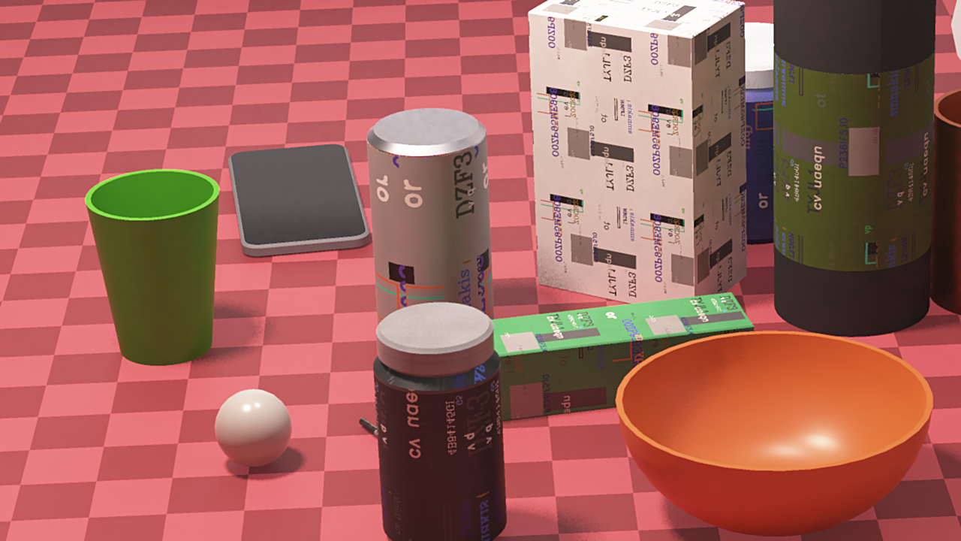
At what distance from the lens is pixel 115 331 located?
168.5cm

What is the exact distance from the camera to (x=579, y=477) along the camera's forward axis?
5.023 ft

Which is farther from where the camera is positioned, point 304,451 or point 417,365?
point 304,451

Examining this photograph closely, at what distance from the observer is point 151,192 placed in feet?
5.558

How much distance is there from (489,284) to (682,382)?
0.185 metres

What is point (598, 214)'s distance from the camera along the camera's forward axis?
1712 mm

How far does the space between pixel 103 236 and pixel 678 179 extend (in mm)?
319

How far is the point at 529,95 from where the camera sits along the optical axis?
80.52 inches

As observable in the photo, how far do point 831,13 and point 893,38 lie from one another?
3.7cm

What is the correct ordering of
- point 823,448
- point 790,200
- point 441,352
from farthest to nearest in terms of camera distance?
point 790,200 > point 823,448 > point 441,352

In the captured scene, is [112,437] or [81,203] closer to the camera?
[112,437]

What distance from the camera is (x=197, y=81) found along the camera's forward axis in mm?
2097

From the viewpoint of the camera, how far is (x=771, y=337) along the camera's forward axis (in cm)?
154.2

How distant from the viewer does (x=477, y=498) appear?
1447 millimetres

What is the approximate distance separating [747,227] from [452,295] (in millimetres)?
216

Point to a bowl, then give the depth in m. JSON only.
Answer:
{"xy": [774, 425], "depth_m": 1.540}

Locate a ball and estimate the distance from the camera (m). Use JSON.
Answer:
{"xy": [253, 427], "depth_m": 1.533}

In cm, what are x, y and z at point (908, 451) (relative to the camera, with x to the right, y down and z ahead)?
(20.4, 8.6, 143.3)

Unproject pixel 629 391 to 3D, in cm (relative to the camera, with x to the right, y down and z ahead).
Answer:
(7.4, 6.0, 149.8)
